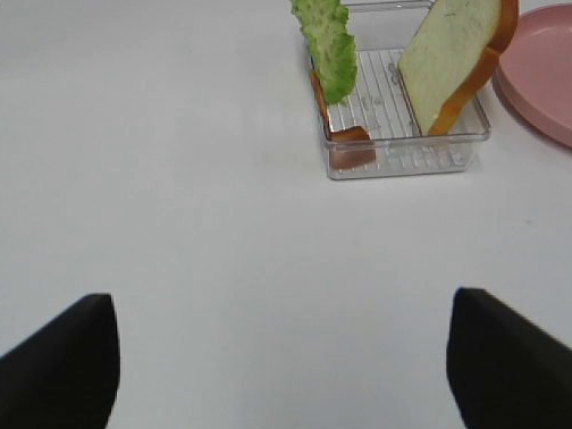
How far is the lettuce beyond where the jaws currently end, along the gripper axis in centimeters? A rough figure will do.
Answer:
The approach-axis offset between the TCP and the lettuce is 42 cm.
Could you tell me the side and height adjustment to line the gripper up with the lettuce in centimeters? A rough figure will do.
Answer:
The sideways and vertical offset from the gripper's axis to the lettuce is 5 cm right and 1 cm up.
